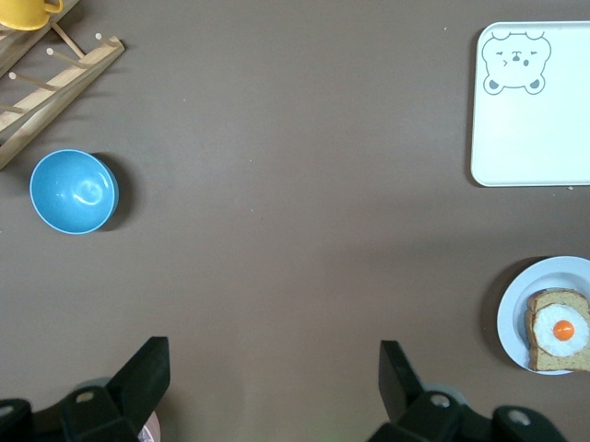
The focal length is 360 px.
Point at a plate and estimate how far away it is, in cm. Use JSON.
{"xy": [531, 94], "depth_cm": 60.1}
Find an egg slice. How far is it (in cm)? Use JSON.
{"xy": [560, 327], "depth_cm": 61.0}
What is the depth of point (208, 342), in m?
0.656
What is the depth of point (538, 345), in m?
0.619
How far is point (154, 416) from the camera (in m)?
0.643
